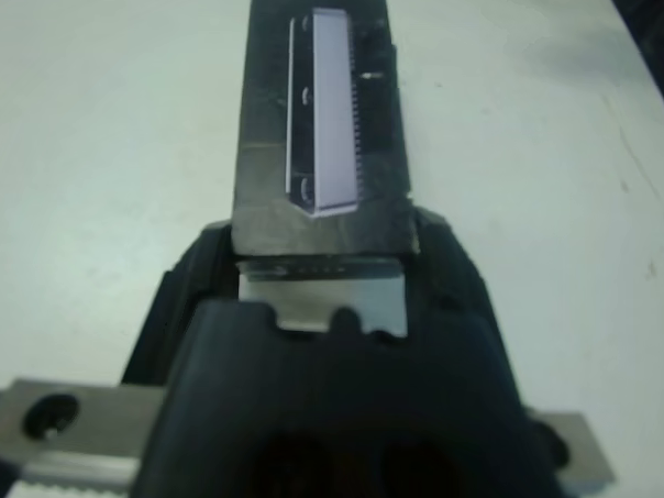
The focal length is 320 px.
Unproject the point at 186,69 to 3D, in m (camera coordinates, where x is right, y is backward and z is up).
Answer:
(-0.077, -0.168, 0.095)

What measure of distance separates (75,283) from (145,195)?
0.140ft

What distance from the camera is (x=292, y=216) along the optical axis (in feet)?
0.309

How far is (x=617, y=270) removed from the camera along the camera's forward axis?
0.155 m

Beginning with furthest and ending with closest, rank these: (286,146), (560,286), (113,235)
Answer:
(560,286)
(113,235)
(286,146)

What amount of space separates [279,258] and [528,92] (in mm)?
201

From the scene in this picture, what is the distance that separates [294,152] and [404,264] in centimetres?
4.8

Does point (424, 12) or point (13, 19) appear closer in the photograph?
point (13, 19)

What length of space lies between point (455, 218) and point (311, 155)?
3.32 inches

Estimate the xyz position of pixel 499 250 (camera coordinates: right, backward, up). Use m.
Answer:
(0.076, -0.150, 0.000)

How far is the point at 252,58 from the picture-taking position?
11.4 centimetres

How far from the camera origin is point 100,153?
139 millimetres

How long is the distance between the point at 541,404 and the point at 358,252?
0.318ft

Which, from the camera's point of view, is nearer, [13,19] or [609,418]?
[609,418]

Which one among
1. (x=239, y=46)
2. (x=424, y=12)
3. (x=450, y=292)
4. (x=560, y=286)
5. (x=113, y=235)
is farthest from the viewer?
(x=424, y=12)

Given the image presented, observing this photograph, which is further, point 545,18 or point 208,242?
point 545,18

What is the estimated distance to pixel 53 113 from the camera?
0.472 feet

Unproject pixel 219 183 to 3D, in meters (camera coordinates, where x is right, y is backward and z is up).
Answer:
(-0.050, -0.142, 0.029)

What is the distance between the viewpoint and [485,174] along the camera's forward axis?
168 millimetres

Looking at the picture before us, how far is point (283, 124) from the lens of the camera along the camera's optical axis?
10.5 cm

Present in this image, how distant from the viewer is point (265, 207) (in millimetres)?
95

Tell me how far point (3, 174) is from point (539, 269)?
0.235m

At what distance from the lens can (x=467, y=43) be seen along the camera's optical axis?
215mm
